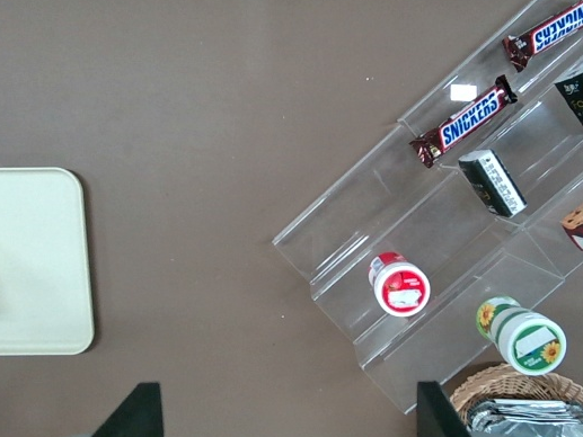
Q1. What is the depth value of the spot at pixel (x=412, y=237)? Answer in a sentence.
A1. It's roughly 59.4 cm from the lens.

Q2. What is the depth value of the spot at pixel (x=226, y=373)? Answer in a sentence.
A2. It's roughly 64.5 cm from the lens.

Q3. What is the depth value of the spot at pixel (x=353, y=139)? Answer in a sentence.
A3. It's roughly 59.2 cm from the lens.

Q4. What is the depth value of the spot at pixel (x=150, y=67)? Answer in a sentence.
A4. It's roughly 60.2 cm from the lens.

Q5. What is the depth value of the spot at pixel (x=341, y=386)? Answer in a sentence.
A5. It's roughly 63.3 cm from the lens.

